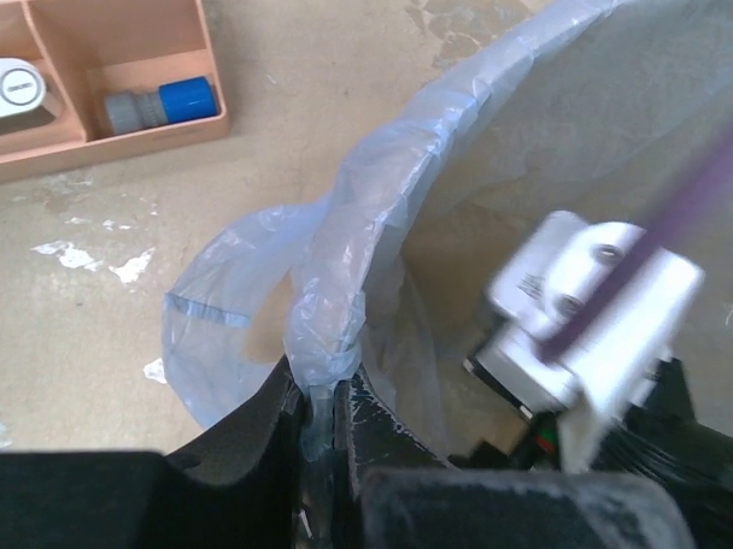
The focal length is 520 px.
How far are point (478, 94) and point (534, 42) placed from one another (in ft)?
0.065

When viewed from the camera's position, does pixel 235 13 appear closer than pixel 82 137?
No

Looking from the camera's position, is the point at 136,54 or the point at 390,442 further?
the point at 136,54

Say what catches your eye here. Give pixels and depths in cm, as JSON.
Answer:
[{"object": "bag", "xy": [341, 271], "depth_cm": 10.8}, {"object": "grey-blue marker", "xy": [159, 102], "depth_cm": 31.6}]

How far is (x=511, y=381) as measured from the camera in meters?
0.139

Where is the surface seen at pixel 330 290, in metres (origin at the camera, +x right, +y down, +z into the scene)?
(-0.007, 0.003, 0.107)

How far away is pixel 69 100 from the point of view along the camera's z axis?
280 millimetres

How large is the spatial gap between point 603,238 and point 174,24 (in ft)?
0.919

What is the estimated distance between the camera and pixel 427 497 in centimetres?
3.2

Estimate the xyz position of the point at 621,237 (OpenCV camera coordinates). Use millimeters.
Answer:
(70, -10, 144)

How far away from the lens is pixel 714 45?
148mm

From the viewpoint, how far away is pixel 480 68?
0.122 meters

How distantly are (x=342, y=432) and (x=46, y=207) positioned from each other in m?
0.322

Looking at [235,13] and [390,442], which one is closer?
[390,442]

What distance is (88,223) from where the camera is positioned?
1.097 ft

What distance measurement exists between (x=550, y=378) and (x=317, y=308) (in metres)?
0.064

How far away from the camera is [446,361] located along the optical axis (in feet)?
1.088

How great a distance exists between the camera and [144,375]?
0.341m
